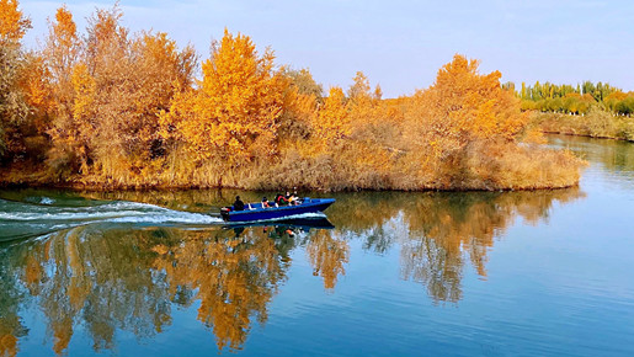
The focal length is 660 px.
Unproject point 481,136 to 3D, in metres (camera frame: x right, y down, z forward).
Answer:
(11.11, -2.85, 43.52)

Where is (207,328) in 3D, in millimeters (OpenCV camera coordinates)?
(-2686, 3685, 16561)

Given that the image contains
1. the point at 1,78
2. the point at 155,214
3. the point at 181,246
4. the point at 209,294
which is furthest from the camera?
the point at 1,78

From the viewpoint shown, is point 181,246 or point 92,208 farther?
point 92,208

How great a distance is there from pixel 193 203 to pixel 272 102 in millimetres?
10377

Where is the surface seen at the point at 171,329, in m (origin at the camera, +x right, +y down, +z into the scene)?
(-3.52, 3.67, 16.43)

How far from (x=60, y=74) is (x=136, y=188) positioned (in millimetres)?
8924

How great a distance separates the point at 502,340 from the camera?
15.6m

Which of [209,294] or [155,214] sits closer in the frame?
[209,294]

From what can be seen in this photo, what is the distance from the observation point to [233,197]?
124 ft

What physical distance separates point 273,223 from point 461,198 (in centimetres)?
1363

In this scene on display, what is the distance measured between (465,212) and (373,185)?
27.0 feet

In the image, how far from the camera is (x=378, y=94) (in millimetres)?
61937

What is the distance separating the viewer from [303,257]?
2424 centimetres

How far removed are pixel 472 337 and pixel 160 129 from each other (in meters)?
29.3

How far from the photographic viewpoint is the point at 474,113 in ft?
143

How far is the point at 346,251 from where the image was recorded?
83.6ft

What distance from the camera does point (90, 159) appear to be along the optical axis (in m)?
42.2

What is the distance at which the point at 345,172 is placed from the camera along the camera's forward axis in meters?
40.6

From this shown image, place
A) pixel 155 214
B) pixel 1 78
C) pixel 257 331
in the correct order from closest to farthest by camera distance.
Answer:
1. pixel 257 331
2. pixel 155 214
3. pixel 1 78

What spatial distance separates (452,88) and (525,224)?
14419 millimetres

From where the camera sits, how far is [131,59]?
41.8m
